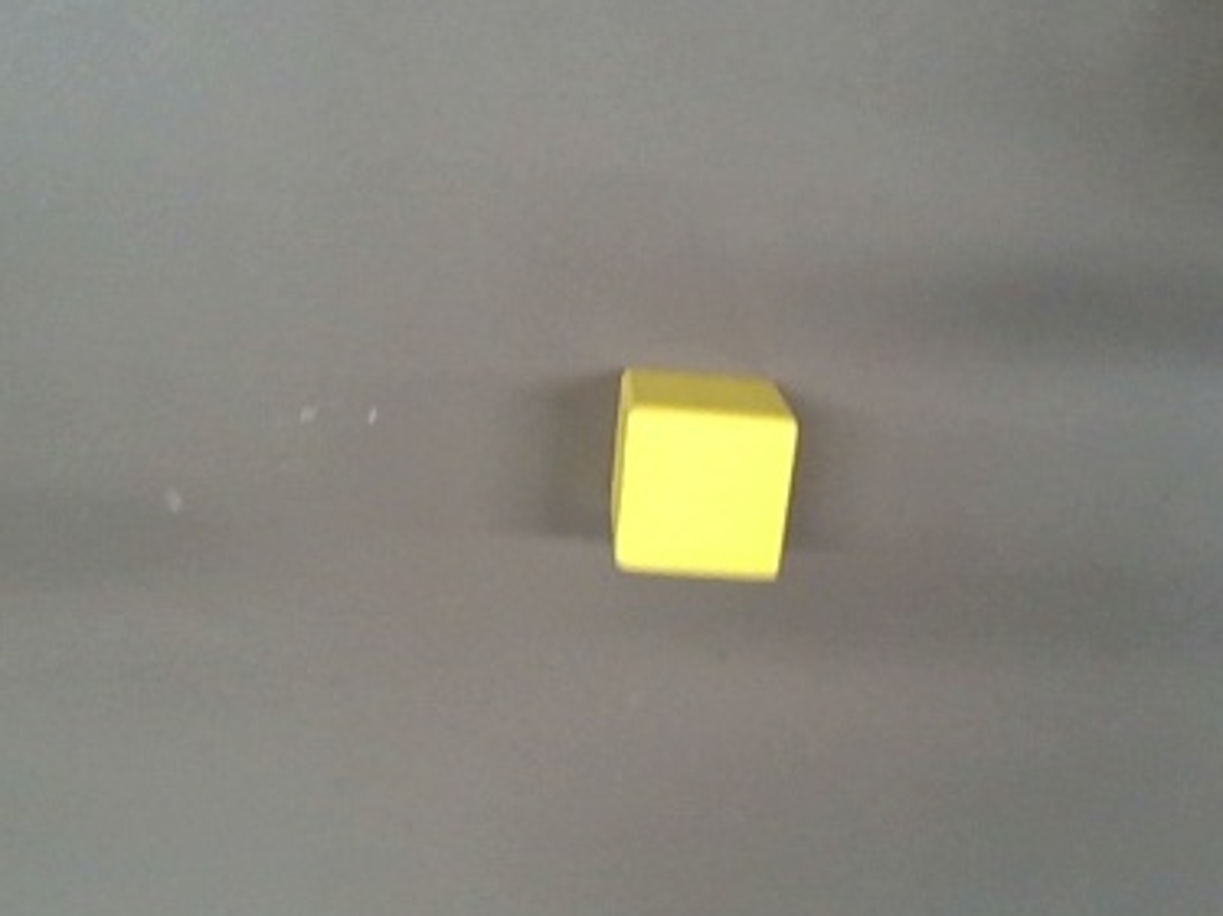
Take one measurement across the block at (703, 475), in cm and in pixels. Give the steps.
Physical size ≈ 5.1 cm
Edge pixels: (617, 468), (790, 482)
Size in pixels = √((790 - 617)² + (482 - 468)²) = 174 px
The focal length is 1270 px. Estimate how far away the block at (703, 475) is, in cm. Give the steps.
Depth = focal length × physical size / size in pixels = 1270 × 5.1 / 174 = 37.2 cm
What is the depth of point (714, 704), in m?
0.46
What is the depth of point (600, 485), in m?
0.42
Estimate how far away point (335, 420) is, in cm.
41.2
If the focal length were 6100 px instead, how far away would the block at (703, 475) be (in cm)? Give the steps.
Depth = focal length × physical size / size in pixels = 6100 × 5.1 / 174 = 178.8 cm
